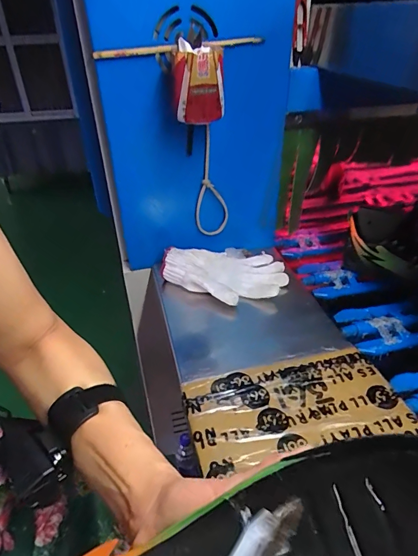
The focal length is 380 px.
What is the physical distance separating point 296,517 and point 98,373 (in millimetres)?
222

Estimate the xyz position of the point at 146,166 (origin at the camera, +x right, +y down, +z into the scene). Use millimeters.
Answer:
(-109, -196, 669)

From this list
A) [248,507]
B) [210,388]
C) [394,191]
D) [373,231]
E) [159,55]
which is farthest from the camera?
[394,191]

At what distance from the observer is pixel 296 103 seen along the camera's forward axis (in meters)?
0.605

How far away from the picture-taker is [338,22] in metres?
0.537

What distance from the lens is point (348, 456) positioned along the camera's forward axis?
198 millimetres

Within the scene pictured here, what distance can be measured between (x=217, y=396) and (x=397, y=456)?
288mm

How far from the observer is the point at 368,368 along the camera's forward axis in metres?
0.481

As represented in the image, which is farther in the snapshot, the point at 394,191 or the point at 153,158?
the point at 394,191

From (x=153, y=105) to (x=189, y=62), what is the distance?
0.125 m

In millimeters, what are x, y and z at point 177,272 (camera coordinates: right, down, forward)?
(-51, -9, 624)

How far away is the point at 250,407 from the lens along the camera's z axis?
1.458 feet

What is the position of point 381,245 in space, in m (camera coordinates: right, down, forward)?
(0.292, -0.056, 0.649)

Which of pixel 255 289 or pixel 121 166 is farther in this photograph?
pixel 121 166

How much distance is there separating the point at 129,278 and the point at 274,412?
0.388 m

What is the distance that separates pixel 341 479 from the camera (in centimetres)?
19.7

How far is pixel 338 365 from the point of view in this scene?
48.9 centimetres

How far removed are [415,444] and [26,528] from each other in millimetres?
336

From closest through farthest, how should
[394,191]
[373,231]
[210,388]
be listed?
[210,388] < [373,231] < [394,191]

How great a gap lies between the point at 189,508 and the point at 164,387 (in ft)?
1.709

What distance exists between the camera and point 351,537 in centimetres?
18.2

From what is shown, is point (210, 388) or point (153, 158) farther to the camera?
point (153, 158)

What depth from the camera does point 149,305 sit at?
0.724 m
